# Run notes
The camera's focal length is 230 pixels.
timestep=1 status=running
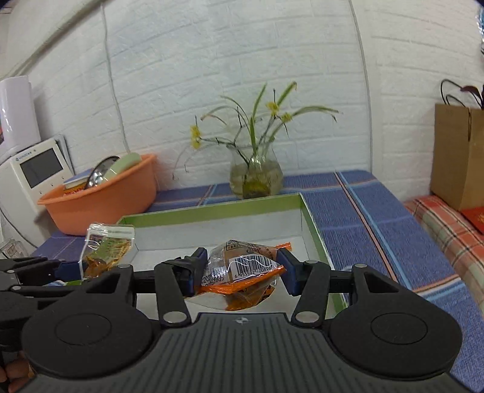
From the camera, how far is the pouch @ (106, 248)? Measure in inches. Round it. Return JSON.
{"value_in": 7}
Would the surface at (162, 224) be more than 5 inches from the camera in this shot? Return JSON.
{"value": true}
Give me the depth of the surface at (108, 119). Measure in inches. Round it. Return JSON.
{"value_in": 22}
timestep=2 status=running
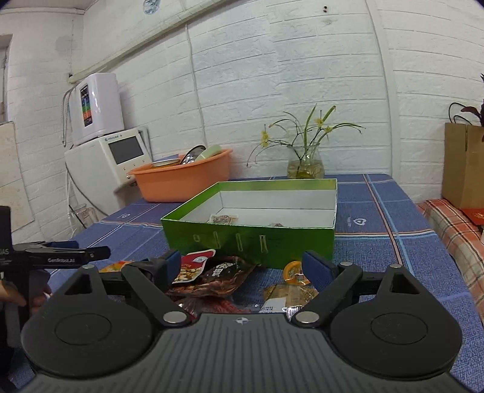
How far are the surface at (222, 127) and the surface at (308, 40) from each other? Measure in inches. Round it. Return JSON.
{"value_in": 17}
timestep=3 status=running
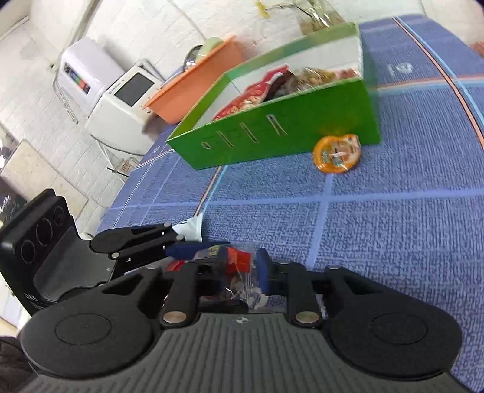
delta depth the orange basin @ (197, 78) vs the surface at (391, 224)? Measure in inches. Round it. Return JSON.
{"value_in": 14}
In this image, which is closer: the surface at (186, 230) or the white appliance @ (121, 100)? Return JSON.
{"value": "surface at (186, 230)"}
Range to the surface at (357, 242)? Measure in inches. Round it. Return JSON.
{"value_in": 6}
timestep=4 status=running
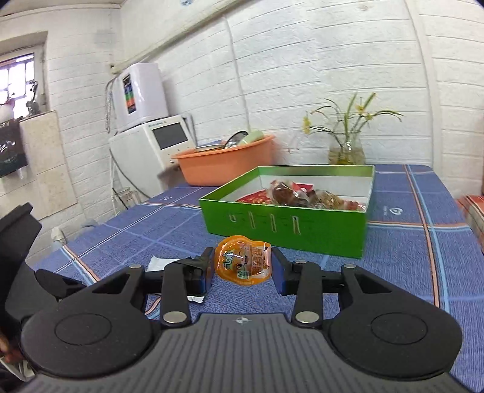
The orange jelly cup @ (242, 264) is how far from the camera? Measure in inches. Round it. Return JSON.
{"value_in": 5}
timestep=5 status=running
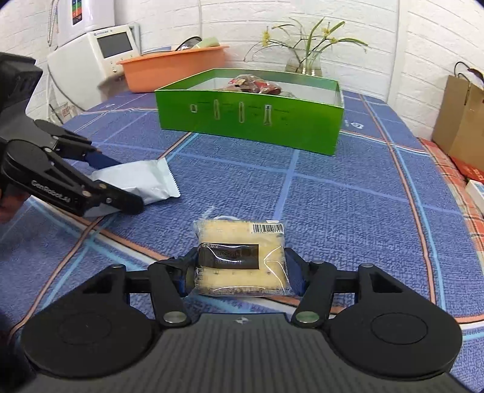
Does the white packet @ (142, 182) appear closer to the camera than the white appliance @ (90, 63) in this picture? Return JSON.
{"value": true}
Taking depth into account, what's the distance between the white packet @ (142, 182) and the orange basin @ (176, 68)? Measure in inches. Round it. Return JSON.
{"value_in": 17}
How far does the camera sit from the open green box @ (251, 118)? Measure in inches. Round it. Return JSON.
{"value_in": 11}
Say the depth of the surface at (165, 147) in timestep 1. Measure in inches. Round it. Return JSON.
{"value_in": 23}
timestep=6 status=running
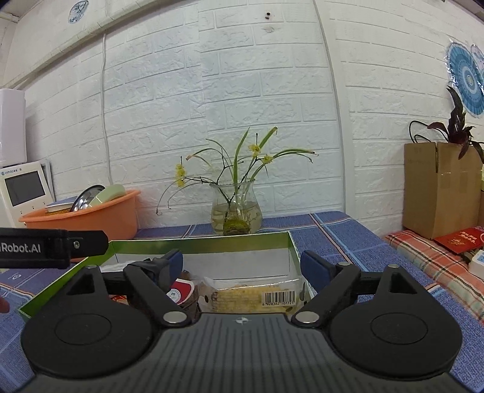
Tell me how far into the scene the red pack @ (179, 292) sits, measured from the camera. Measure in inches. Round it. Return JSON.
{"value_in": 8}
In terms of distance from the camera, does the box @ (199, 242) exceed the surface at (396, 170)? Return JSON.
{"value": false}
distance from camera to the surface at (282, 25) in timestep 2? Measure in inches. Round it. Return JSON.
{"value_in": 23}
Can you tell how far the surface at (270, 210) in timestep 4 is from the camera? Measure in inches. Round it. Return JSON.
{"value_in": 12}
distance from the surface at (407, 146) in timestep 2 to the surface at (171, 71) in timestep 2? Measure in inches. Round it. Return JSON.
{"value_in": 36}
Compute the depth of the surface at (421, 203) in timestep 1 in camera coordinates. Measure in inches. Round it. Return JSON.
{"value_in": 18}
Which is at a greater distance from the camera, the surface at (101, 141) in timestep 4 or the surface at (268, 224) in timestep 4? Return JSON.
{"value": "surface at (101, 141) in timestep 4"}
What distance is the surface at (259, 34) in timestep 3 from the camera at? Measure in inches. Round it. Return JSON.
{"value_in": 21}
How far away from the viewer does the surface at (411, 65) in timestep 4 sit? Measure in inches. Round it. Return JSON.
{"value_in": 17}
